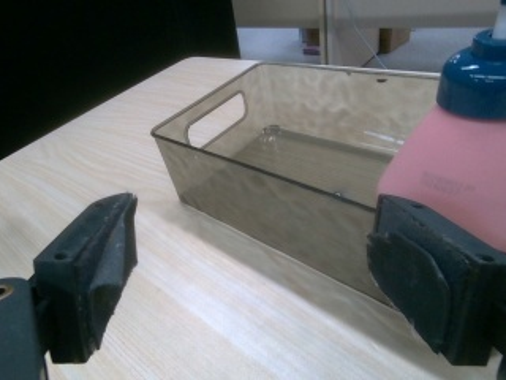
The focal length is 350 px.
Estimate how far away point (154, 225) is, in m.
0.32
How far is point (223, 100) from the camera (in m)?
0.34
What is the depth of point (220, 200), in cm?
27.2
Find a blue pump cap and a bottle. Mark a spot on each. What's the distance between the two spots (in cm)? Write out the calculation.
Blue pump cap: pixel (497, 79), depth ≈ 12.9 cm
Bottle: pixel (472, 167), depth ≈ 14.2 cm
Offset across the image ≈ 3.2 cm
Depth offset = 14.2 − 12.9 = 1.3 cm
Straight-line distance = √(offset across the image² + depth offset²) = √(3.2² + 1.3²) = 3.5 cm
